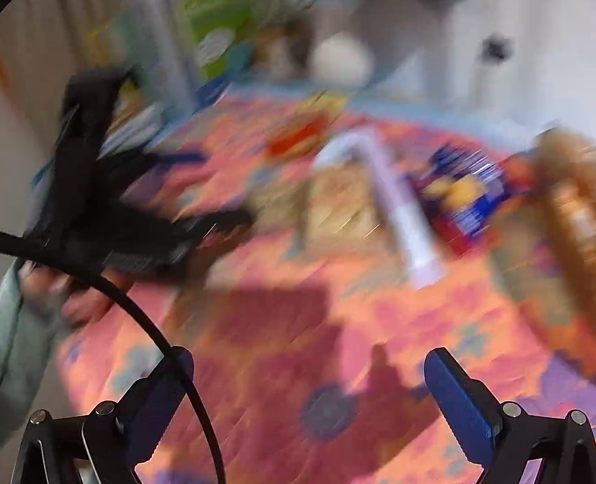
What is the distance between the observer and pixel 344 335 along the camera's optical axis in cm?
16.7

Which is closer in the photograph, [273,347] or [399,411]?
[399,411]

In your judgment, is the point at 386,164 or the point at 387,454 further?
the point at 386,164

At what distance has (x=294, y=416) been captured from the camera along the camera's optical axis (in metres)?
0.140

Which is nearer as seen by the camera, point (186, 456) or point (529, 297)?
point (186, 456)

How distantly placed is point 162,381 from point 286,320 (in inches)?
4.29

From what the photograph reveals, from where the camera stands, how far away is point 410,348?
0.505 feet

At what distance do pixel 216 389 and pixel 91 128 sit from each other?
0.169m

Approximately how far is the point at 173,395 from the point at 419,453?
0.134 metres

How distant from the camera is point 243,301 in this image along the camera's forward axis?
7.64 inches

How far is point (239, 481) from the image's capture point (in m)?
0.116

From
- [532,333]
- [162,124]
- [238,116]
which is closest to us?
[532,333]

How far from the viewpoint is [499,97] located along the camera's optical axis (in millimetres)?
246

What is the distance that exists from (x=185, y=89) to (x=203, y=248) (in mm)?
384

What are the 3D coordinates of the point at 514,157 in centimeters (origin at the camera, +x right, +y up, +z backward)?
(22.8, 9.8, -22.2)

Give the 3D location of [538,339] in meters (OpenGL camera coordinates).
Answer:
(0.170, -0.063, -0.132)

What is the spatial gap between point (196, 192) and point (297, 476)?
0.273 m

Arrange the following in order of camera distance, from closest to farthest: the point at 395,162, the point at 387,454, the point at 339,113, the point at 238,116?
1. the point at 387,454
2. the point at 395,162
3. the point at 339,113
4. the point at 238,116

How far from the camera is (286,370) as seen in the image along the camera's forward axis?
15.9 cm

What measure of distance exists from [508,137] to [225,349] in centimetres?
35.3

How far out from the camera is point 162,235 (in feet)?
0.481

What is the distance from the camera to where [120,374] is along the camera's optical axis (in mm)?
167

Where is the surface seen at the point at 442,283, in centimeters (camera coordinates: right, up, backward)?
(10.2, -2.8, -17.7)
